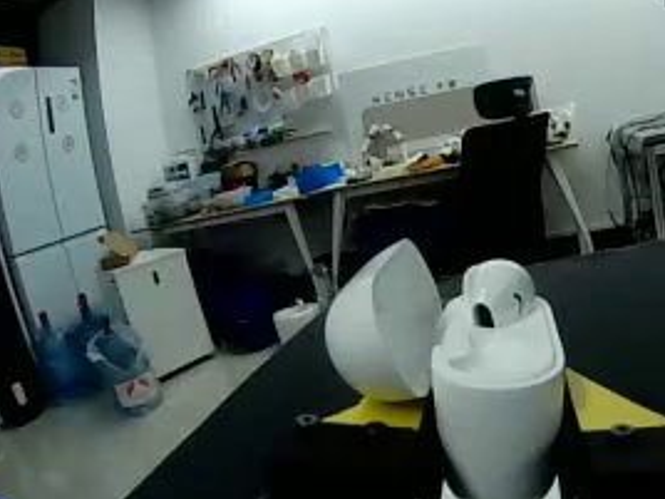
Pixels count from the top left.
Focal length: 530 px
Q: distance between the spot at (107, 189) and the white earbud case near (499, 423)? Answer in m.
approx. 3.72 m
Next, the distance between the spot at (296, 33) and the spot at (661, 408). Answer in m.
approx. 3.33 m
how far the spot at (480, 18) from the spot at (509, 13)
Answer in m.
approx. 0.18 m
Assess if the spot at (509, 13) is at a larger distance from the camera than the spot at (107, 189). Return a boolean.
false
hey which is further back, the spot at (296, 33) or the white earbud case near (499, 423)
the spot at (296, 33)
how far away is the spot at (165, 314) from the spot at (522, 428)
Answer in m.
approx. 2.80 m
